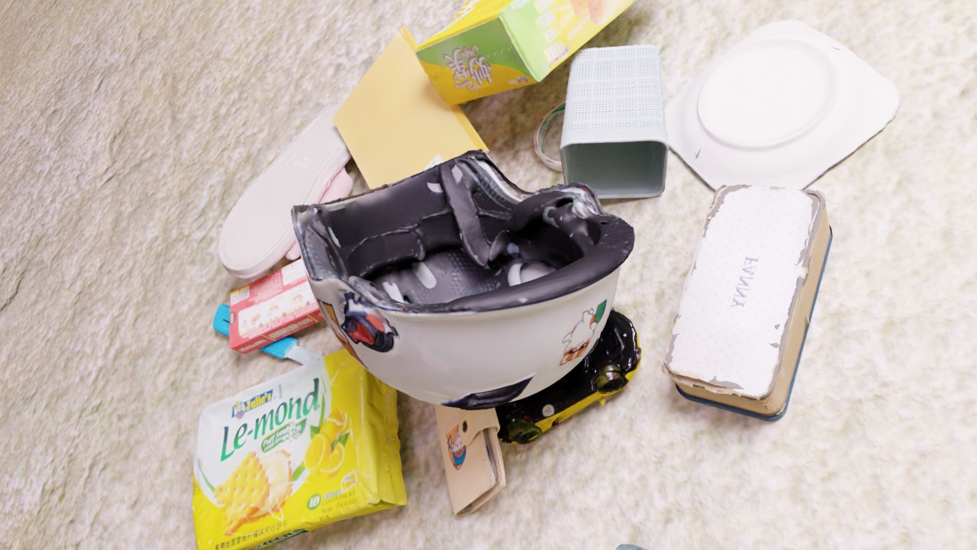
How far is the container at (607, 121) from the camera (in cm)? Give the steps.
Endpoints: (613, 46), (613, 199)
Physical size ≈ 13.8 cm
Apparent size = 199 − 46 = 153 px
Focal length ≈ 700 px
Depth = focal length × physical size / apparent size = 700 × 13.8 / 153 = 63.1 cm
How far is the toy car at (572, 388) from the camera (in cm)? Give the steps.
Endpoints: (504, 442), (636, 331)
Physical size ≈ 14.5 cm
Apparent size = √((636 − 504)² + (442 − 331)²) = 172 px
Depth = focal length × physical size / apparent size = 700 × 14.5 / 172 = 59.0 cm
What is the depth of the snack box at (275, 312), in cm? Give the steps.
Endpoints: (228, 340), (317, 301)
Physical size ≈ 10.8 cm
Apparent size = √((317 − 228)² + (340 − 301)²) = 97 px
Depth = focal length × physical size / apparent size = 700 × 10.8 / 97 = 77.9 cm
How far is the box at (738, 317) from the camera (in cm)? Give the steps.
Endpoints: (777, 187), (717, 407)
Physical size ≈ 17.3 cm
Apparent size = √((777 − 717)² + (407 − 187)²) = 228 px
Depth = focal length × physical size / apparent size = 700 × 17.3 / 228 = 53.1 cm
